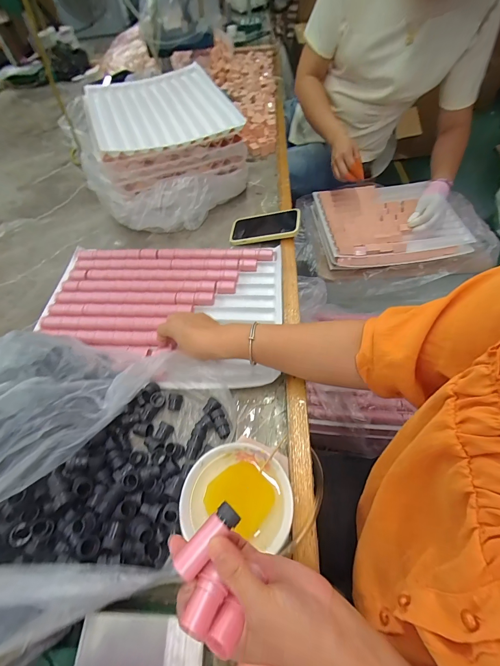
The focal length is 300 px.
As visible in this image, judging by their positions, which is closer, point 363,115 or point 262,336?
point 262,336

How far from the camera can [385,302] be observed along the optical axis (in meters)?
0.969

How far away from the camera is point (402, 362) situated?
0.984ft

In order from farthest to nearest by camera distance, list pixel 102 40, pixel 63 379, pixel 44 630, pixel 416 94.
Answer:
pixel 102 40, pixel 416 94, pixel 63 379, pixel 44 630

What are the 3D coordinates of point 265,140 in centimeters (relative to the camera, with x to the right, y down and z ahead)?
(4.4, -55.9, 87.3)

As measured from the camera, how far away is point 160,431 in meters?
0.428

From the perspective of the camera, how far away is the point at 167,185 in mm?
636

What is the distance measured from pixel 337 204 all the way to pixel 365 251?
0.690ft

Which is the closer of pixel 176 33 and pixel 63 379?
pixel 63 379

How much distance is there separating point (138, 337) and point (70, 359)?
0.119 metres

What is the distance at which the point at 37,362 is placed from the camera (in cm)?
38.1

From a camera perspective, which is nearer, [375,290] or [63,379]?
[63,379]

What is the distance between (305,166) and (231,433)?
0.893 meters

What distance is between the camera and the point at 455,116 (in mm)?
865

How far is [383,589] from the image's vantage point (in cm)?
32.1

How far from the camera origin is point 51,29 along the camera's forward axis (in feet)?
4.375

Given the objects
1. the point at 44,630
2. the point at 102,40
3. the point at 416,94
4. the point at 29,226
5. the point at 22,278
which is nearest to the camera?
the point at 44,630

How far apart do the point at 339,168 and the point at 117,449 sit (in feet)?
2.863

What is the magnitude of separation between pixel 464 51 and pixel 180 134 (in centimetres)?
75.8

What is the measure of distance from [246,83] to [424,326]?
132.2 centimetres

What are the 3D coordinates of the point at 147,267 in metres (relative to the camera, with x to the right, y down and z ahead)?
(-0.207, -0.133, 0.607)

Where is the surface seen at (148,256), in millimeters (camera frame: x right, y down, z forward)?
(-212, -158, 625)

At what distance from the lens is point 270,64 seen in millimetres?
1250
